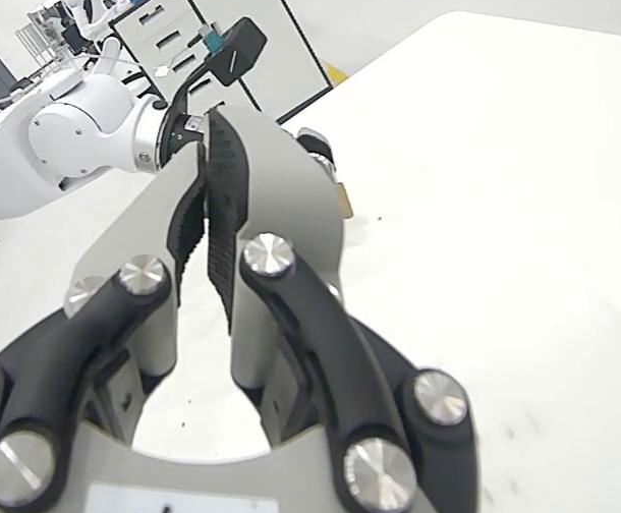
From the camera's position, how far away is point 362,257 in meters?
0.46

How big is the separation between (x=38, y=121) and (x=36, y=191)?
3.41 inches

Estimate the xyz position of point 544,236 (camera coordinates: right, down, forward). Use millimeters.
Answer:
(160, -16, 388)

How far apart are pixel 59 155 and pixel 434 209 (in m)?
0.34

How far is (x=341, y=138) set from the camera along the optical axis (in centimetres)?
62.0

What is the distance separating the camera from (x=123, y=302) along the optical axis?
0.08 m

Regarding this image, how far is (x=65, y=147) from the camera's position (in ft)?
1.33

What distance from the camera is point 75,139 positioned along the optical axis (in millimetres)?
402

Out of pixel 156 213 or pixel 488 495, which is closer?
pixel 156 213

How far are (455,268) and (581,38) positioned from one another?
293 mm

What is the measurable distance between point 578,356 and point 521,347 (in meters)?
0.03

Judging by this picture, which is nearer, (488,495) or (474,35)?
(488,495)

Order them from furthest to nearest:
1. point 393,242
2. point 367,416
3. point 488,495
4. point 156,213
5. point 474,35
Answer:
point 474,35
point 393,242
point 488,495
point 156,213
point 367,416

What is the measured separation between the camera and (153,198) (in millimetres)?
108

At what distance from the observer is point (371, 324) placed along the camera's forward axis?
0.41 m

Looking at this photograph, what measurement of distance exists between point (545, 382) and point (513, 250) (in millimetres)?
101

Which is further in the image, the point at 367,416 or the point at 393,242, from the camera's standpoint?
the point at 393,242

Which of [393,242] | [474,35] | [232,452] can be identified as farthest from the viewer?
[474,35]

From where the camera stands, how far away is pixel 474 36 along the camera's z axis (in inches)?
24.36

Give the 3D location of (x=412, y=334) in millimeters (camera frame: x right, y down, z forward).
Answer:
(70, 52, 385)

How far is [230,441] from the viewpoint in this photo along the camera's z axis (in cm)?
39.8

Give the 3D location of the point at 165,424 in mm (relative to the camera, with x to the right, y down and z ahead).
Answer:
(-122, 147, 441)
